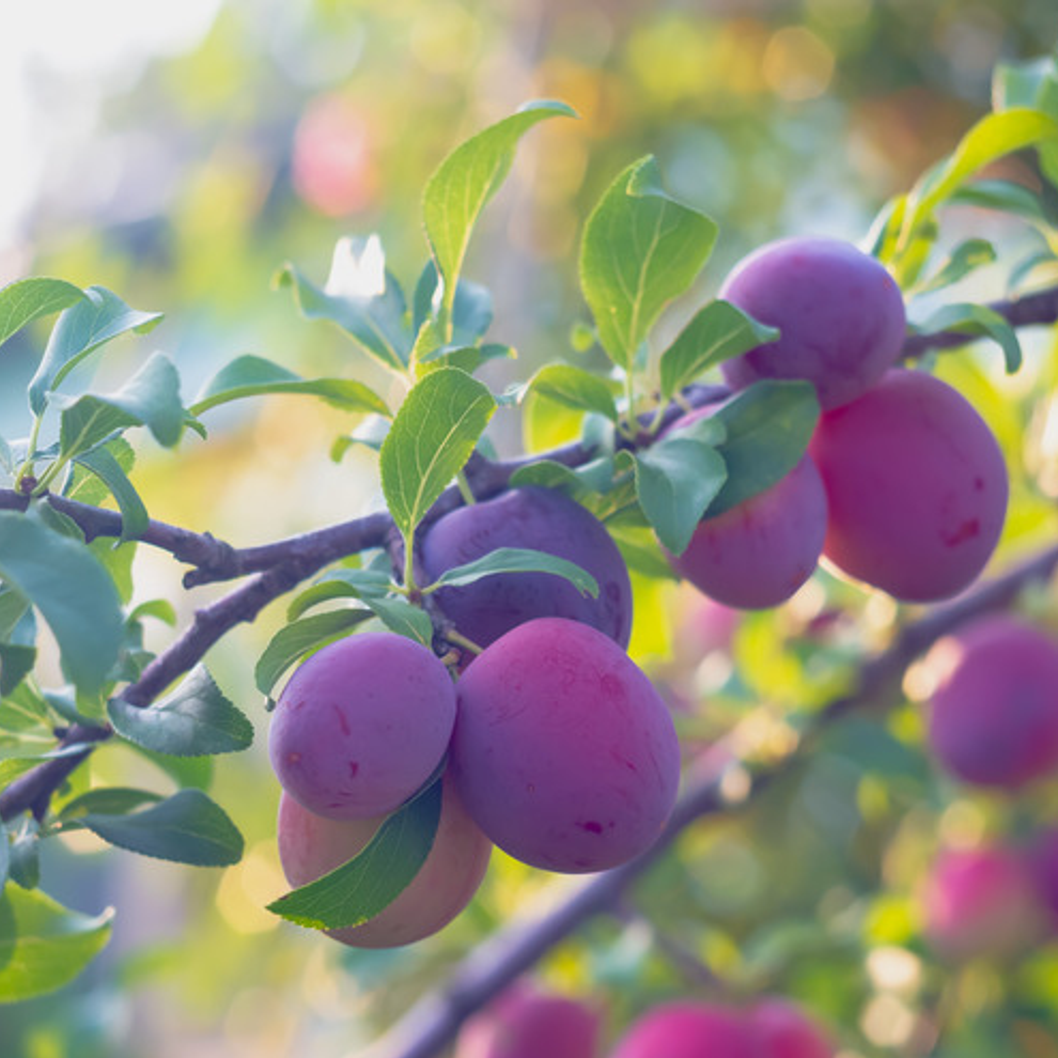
How much is the distance from the pointed leaf seen at column 640, row 257 to the spot at pixel column 328, row 721, in centimetres?
11.1 cm

How much is the distance from the green leaf seen at column 41, row 582 to the spot at pixel column 449, row 219, in centimetres?
12.8 cm

How much is the distance from the spot at pixel column 219, row 727 to the spot at pixel column 932, row 563, in centimetres?
15.0 cm

Work out how far the pointed leaf seen at column 640, row 257 is from the camera's viewpoint. [centimetres]
33.9 cm

Taking the green leaf seen at column 41, row 582 as the reference, how far behind it is the spot at pixel column 219, row 727 in depth, in centimetres?
4.3 cm

What distance separates the spot at pixel column 932, row 563 from the camera, in centimetres?
36.6 cm

What distance is the spot at pixel column 328, row 721 from the camera at, in centimetres?
28.8 cm

For this image, is the spot at pixel column 449, row 219 less than 30 cm away from the camera? Write 1 for yes and 0 for no.
0

